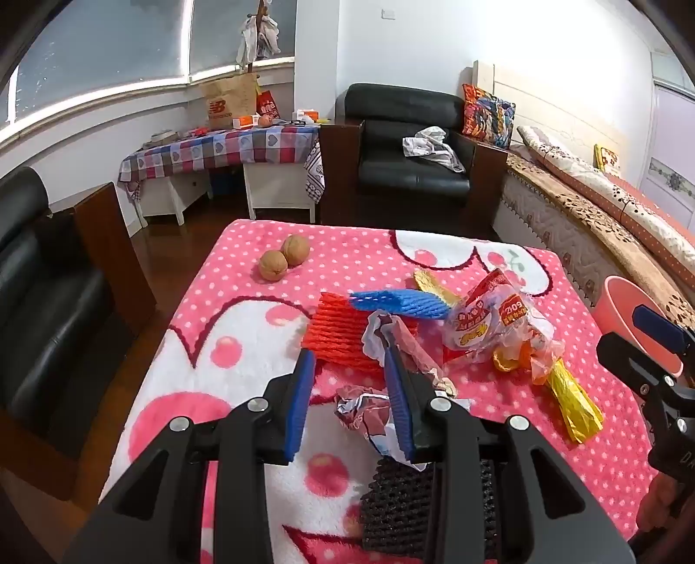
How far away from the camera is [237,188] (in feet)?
5.652

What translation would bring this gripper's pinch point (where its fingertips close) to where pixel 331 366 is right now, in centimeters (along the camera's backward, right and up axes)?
(-8.4, -1.4, -3.2)

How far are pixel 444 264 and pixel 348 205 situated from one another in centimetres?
100.0

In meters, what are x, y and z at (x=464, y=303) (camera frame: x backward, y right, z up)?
(-0.225, 0.104, -0.015)

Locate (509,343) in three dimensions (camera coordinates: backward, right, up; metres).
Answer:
(-0.186, 0.131, -0.047)

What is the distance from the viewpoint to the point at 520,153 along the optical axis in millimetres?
1254

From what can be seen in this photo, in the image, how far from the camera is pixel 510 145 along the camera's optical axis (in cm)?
135.0

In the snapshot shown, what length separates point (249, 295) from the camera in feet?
0.882

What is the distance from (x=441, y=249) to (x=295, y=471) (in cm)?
31.4

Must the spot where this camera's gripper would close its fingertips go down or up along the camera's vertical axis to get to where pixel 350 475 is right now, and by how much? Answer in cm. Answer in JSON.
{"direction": "down", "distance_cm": 9.1}

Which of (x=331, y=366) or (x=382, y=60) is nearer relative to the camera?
(x=331, y=366)

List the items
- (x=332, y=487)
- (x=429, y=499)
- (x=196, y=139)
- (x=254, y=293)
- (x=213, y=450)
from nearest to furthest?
(x=213, y=450) < (x=429, y=499) < (x=332, y=487) < (x=254, y=293) < (x=196, y=139)

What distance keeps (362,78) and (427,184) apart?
0.978 m

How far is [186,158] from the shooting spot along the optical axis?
3.660 feet

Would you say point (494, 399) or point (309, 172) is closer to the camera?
point (494, 399)

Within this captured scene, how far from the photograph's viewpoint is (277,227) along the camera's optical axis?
35.4cm

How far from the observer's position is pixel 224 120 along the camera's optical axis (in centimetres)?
123.8

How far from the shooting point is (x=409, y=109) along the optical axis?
52.53 inches

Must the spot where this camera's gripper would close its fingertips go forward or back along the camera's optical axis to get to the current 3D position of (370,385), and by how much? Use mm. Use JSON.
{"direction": "forward", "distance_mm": 72}

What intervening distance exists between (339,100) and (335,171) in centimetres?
78.5

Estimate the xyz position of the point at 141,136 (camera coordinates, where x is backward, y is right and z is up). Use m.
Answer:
(-1.177, -1.392, 1.006)

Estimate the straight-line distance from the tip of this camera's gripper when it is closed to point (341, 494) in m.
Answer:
0.099

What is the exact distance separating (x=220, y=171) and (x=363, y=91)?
3.689 feet

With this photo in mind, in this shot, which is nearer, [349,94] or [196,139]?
[196,139]

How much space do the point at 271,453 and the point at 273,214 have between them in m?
1.511

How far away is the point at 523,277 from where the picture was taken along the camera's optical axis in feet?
1.042

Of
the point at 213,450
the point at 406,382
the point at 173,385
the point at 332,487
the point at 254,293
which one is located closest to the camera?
the point at 213,450
